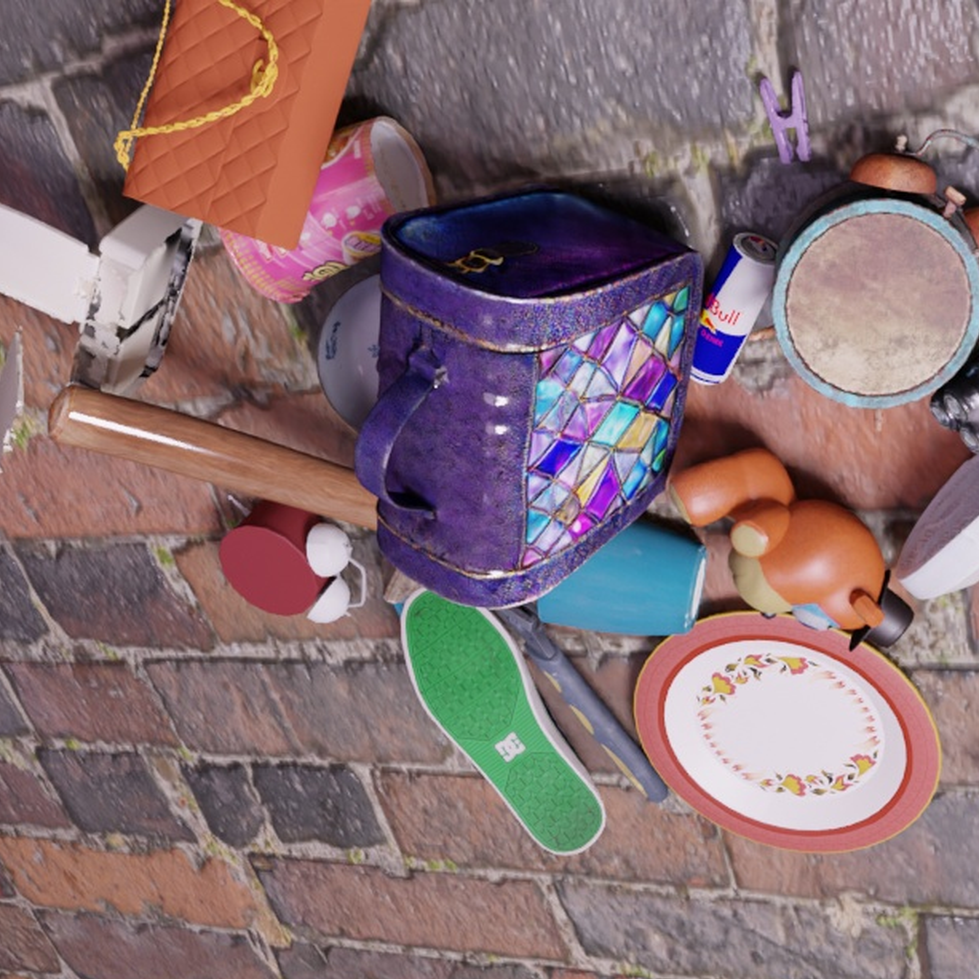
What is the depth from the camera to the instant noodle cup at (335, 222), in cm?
90.4
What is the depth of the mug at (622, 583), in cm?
101.8
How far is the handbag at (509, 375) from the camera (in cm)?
84.8
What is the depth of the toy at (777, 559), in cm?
93.3
